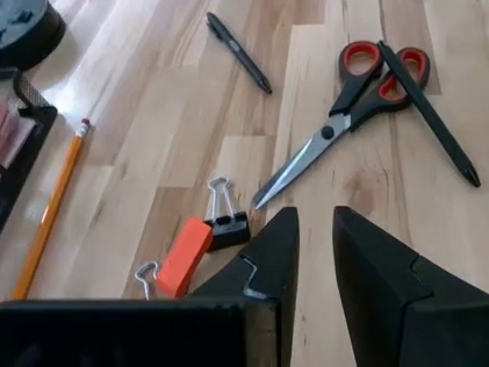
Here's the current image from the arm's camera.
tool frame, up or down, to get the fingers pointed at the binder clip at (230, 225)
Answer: down
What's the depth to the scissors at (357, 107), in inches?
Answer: approximately 11.9 in
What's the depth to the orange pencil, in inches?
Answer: approximately 11.4 in
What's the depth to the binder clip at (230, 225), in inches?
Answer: approximately 10.0 in
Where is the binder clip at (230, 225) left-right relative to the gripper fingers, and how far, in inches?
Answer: 1.9 in to the left
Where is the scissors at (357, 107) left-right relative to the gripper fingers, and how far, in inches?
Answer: 1.8 in to the right
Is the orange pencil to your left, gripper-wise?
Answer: yes
